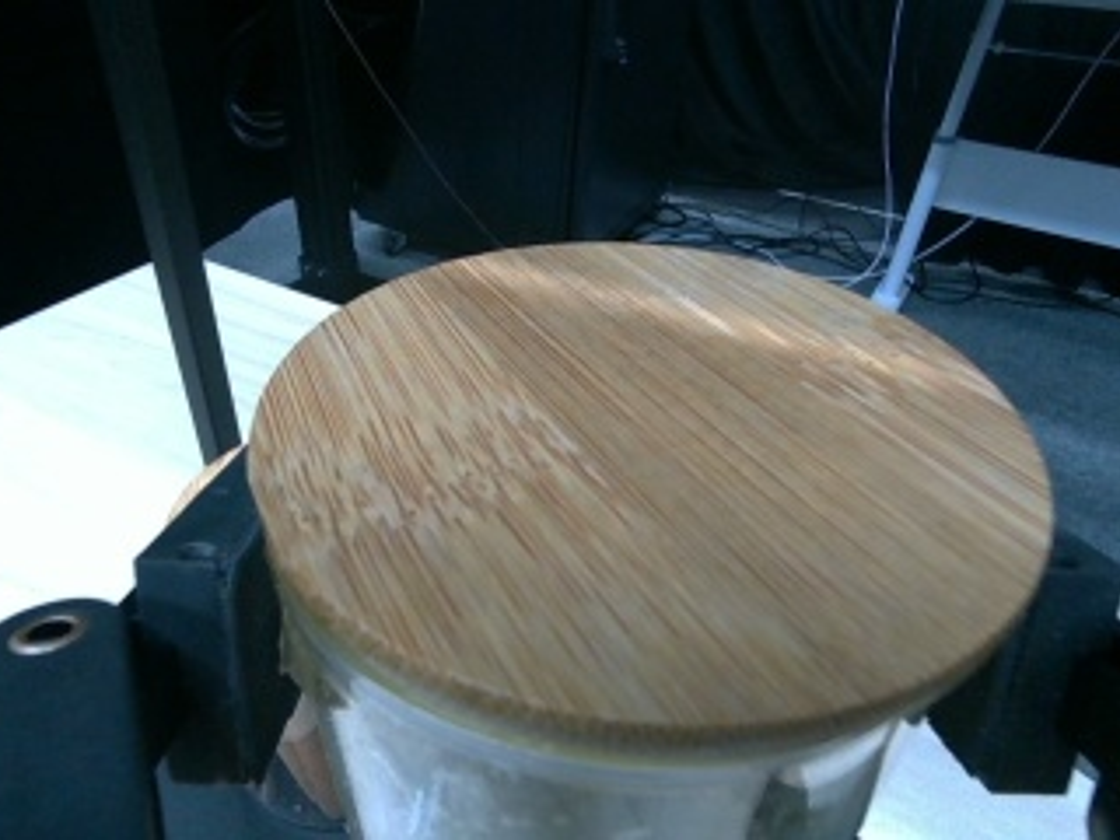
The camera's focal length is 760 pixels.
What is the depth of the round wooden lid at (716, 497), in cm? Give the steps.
True span ≈ 7.1 cm
Opposite edges: (257, 497), (1048, 497)
Span in the image = 1048 − 257 = 791 px
Depth = focal length × true span ÷ span in the image = 760 × 7.1 ÷ 791 = 6.8 cm
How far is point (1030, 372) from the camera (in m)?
1.60
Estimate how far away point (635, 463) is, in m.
0.07
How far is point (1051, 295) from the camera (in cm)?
188.5
